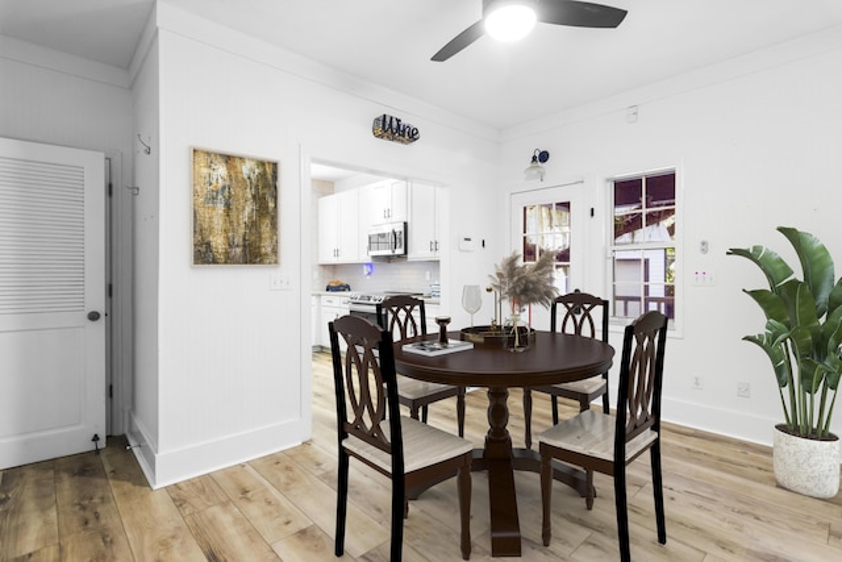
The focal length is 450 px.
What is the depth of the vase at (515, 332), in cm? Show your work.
Edge pixels: (517, 313), (517, 351)
True size ≈ 19.6 cm
Apparent size = 351 - 313 = 38 px
Distance = focal length * true size / apparent size = 450 * 19.6 / 38 = 232.1 cm
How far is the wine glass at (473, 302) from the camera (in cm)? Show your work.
Edge pixels: (471, 284), (471, 326)
True size ≈ 22.2 cm
Apparent size = 326 - 284 = 42 px
Distance = focal length * true size / apparent size = 450 * 22.2 / 42 = 237.9 cm
